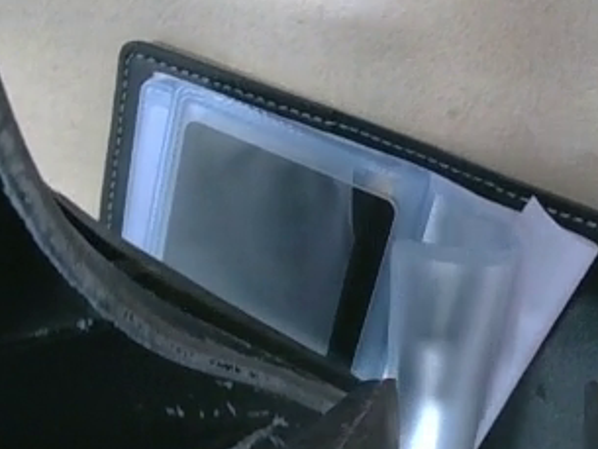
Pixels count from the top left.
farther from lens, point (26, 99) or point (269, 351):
point (26, 99)
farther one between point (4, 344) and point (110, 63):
point (110, 63)
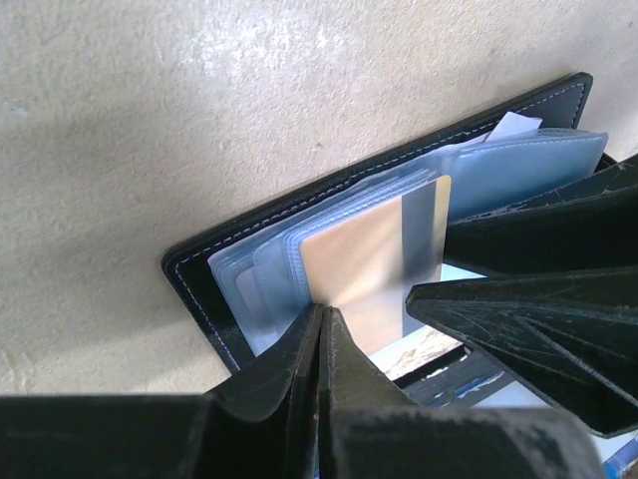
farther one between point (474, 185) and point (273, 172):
point (474, 185)
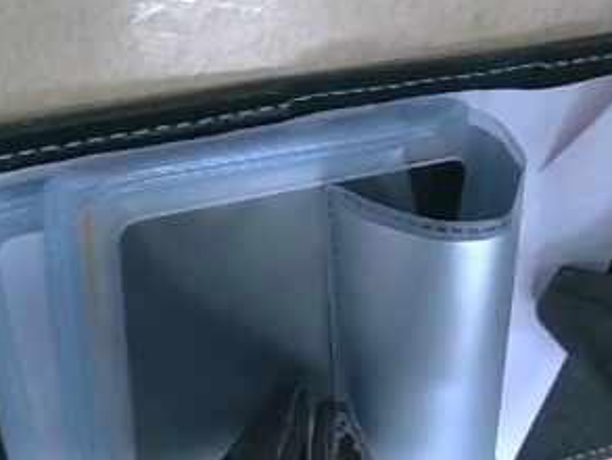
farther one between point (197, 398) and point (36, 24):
point (197, 398)
